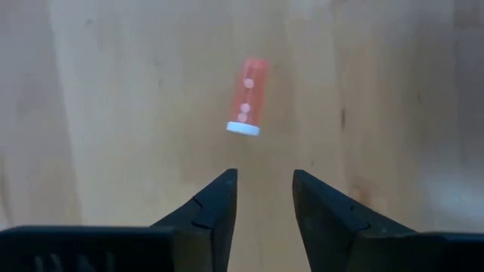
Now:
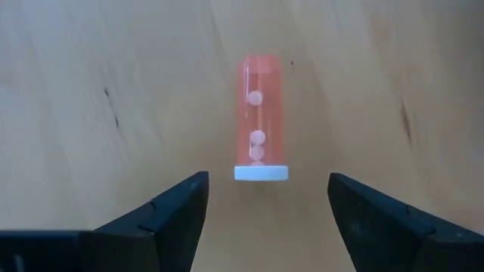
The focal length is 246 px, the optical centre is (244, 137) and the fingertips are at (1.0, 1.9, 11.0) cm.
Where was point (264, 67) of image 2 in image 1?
[259, 65]
